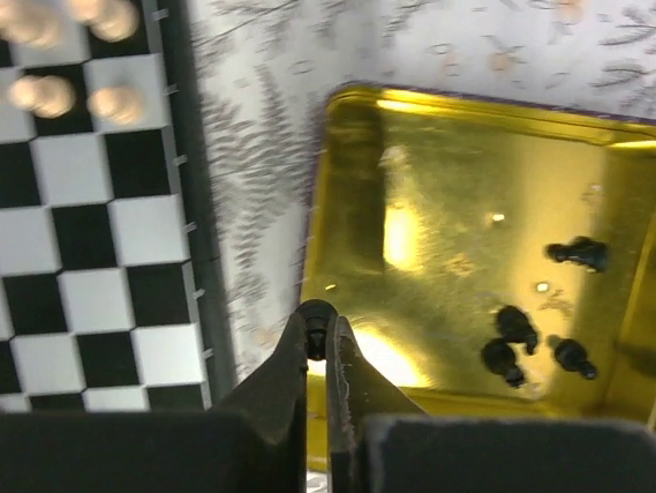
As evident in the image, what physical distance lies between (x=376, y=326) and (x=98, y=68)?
0.592ft

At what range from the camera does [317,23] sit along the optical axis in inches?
9.34

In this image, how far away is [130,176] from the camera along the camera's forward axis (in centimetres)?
23.5

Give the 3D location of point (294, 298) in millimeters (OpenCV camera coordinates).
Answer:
(-18, 28, 263)

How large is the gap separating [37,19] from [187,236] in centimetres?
10.8

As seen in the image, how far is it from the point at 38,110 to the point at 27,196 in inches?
1.62

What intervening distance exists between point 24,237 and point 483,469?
262 mm

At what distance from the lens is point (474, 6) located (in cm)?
23.5

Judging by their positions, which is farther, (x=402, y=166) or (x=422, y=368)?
(x=422, y=368)

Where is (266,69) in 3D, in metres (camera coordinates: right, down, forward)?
(-0.029, -0.084, 0.241)

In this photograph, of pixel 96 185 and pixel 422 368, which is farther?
pixel 422 368

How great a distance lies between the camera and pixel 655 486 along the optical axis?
3.0 centimetres

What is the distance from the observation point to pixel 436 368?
26.5 cm

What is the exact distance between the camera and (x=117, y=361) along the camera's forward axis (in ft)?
0.83

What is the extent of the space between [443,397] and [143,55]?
0.23 meters

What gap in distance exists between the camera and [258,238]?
0.26 m

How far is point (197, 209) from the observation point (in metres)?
0.24

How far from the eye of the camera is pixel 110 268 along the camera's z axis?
0.24 m

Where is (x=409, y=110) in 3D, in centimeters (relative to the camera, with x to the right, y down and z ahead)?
(3.9, -6.4, 23.9)

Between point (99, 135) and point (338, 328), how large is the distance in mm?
167

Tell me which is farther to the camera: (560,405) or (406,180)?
(560,405)
